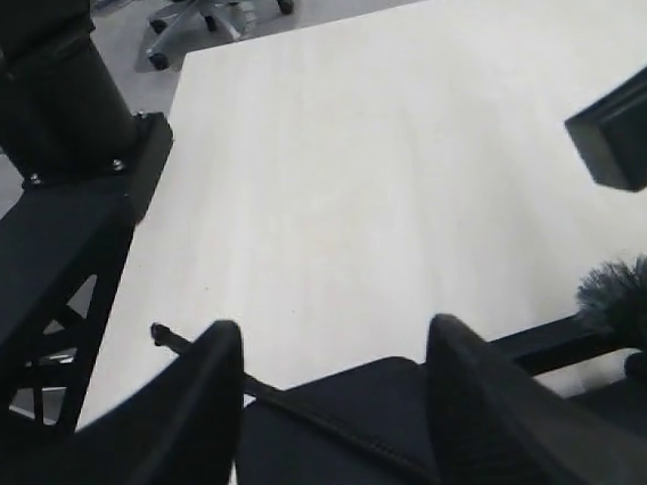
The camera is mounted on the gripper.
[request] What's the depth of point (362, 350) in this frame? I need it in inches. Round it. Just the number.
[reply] 13
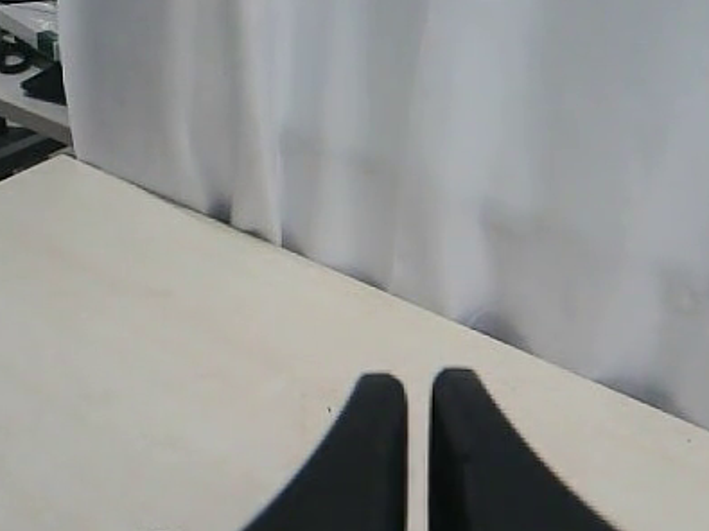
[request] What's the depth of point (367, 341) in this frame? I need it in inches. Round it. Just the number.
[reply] 30
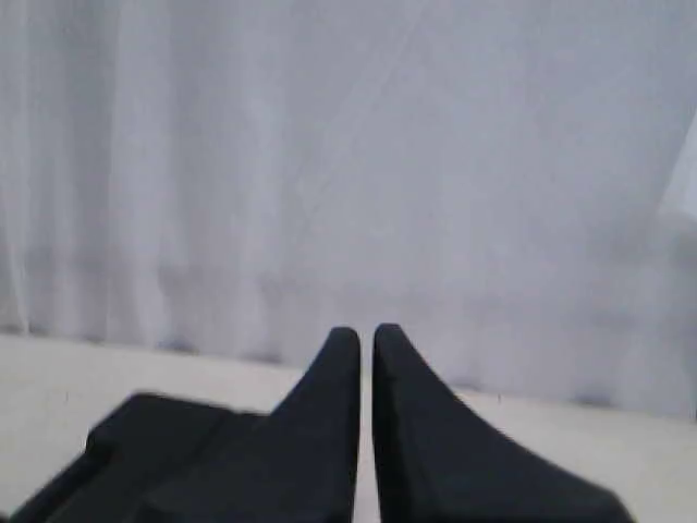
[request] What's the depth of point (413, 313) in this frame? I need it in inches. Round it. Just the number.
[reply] 29
